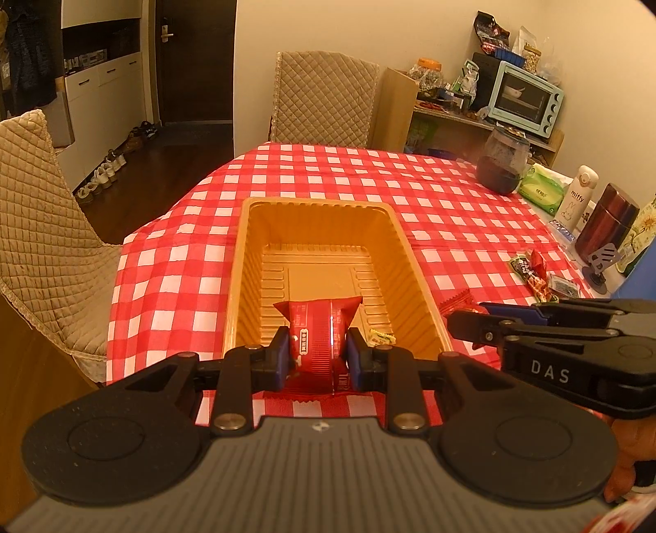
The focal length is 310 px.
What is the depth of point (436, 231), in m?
0.52
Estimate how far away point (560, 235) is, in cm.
55.5
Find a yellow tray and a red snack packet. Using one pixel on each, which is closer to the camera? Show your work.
Yellow tray: pixel (297, 249), depth ≈ 44.5 cm
Red snack packet: pixel (320, 324), depth ≈ 14.5 cm
Depths: 14.5 < 44.5
Closer to the camera: red snack packet
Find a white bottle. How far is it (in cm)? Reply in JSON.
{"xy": [577, 195], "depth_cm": 54.5}
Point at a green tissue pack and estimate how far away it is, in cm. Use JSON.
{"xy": [543, 189], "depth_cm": 67.4}
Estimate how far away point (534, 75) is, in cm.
97.4
